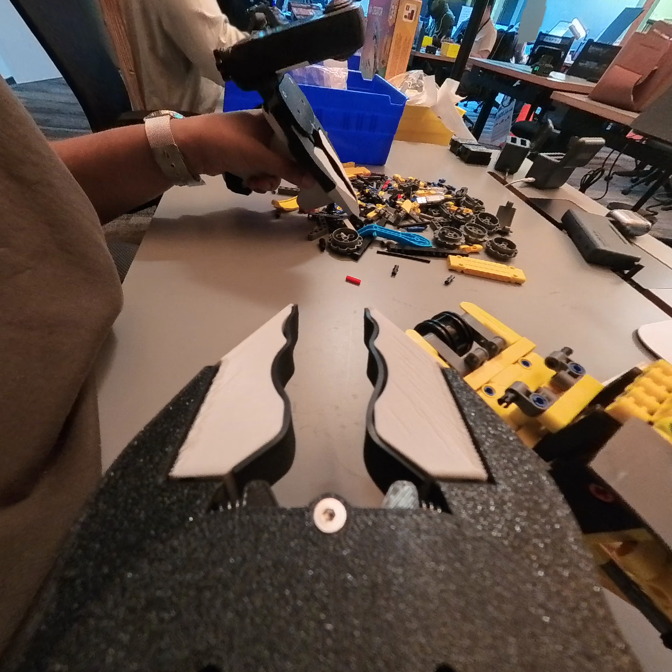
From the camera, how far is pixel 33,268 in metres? 0.155
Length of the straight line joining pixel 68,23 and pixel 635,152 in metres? 2.254
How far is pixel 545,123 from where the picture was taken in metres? 0.563
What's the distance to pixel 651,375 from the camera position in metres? 0.103
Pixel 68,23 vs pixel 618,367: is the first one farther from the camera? Yes
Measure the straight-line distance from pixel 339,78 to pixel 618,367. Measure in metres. 0.664
